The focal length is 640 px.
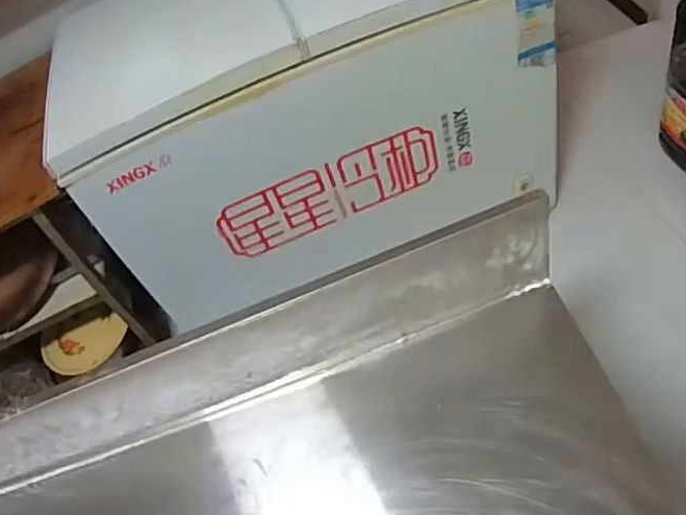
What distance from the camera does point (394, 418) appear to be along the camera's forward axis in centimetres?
69.8

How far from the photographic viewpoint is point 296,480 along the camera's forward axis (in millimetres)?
673

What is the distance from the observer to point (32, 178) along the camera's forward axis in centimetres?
125.5

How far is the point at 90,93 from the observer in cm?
153.3

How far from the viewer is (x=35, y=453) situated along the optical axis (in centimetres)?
70.9

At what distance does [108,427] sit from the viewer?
71.4 cm

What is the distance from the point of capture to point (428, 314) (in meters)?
0.729

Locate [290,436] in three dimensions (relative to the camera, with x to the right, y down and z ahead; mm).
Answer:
(-63, 203, 712)

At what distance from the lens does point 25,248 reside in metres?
1.487

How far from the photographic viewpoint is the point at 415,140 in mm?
1390
